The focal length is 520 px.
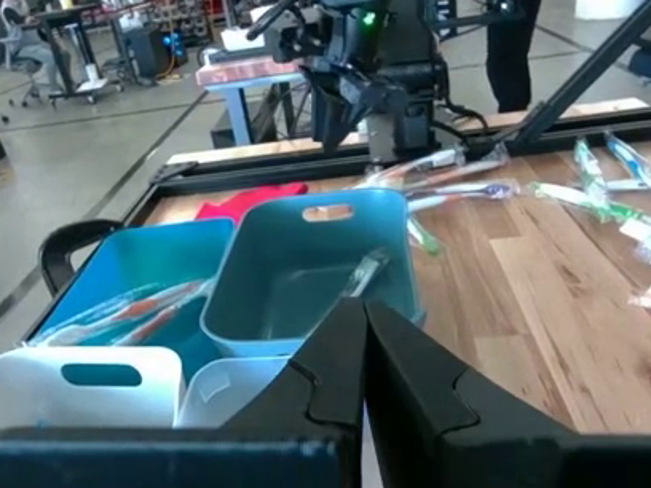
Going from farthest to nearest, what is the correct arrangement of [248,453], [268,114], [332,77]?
[268,114] > [332,77] > [248,453]

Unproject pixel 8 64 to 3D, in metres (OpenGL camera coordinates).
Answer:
(-3.046, 1.726, -4.847)

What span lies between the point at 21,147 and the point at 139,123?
1.035m

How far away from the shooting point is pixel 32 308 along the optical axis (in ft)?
7.097

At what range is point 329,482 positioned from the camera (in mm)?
35

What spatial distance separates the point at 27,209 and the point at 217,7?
293.4 centimetres

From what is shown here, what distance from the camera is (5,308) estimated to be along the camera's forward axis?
2.194 m

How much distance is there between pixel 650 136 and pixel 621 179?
13.7cm

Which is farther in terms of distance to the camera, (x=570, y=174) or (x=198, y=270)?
(x=570, y=174)

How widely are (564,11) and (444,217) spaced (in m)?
5.732

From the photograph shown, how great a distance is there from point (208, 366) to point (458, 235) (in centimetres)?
31.4

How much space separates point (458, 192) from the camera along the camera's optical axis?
1.952 feet

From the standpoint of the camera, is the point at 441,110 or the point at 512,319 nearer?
the point at 512,319

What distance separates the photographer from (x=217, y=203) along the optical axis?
689 mm

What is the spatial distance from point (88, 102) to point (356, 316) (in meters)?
5.811

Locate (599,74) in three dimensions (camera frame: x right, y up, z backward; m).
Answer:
(0.335, 0.209, -0.636)

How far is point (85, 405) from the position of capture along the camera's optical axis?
0.328 metres

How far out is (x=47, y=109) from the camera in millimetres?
5125

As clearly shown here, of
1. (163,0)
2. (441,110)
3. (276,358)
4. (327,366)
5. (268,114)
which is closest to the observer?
(327,366)

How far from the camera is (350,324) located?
9.2cm

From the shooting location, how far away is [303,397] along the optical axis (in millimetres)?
65

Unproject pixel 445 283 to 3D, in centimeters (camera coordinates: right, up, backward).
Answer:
(10.7, -3.5, -46.3)

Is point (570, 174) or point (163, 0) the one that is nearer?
point (570, 174)
